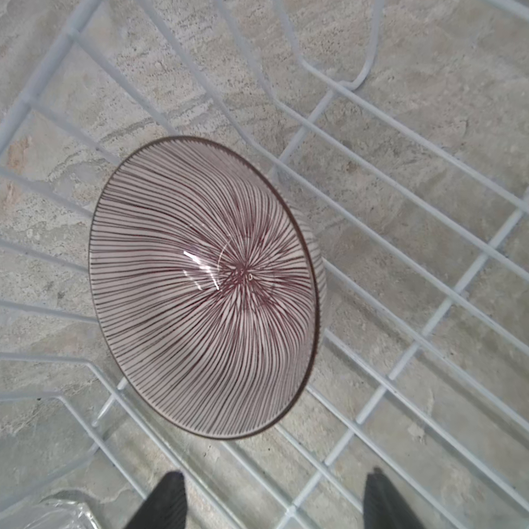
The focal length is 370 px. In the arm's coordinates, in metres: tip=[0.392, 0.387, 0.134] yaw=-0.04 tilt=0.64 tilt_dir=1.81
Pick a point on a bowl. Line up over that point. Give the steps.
Bowl: at (202, 288)
Spot straight below the gripper: (312, 411)
Gap right in the picture ≈ -0.048 m
Gap up in the picture ≈ 0.061 m
Picture right, in the arm's axes = (cos(yaw), sin(yaw)) = (cos(-0.04), sin(-0.04)) = (0.999, -0.040)
Picture up, in the arm's axes = (-sin(yaw), cos(yaw)) = (0.040, 0.999)
Move = gap right × picture right + gap up × picture up = -0.048 × (0.999, -0.040) + 0.061 × (0.040, 0.999) = (-0.046, 0.063) m
New position = tip + move = (0.392, 0.387) + (-0.046, 0.063) = (0.346, 0.450) m
Length of the move = √((-0.046)² + 0.063²) = 0.078 m
Lined up to begin with (within 0.02 m)? 0.078 ≥ 0.02, so no
